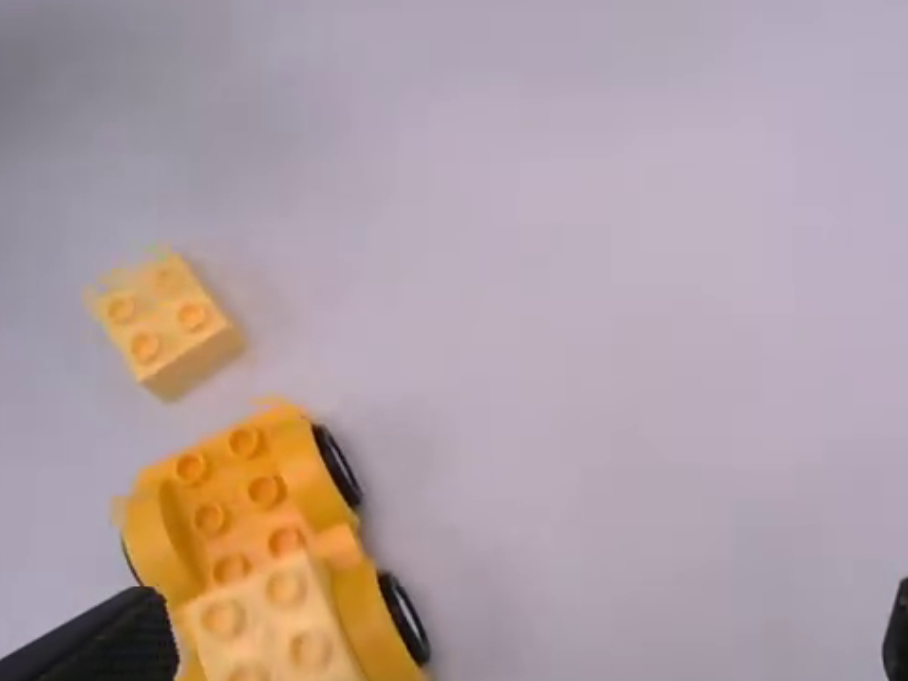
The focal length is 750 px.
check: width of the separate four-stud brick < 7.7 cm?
yes
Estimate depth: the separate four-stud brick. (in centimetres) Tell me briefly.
I'd estimate 23.0 cm.
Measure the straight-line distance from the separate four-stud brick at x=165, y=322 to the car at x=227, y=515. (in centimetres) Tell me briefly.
That's roughly 6.7 cm.
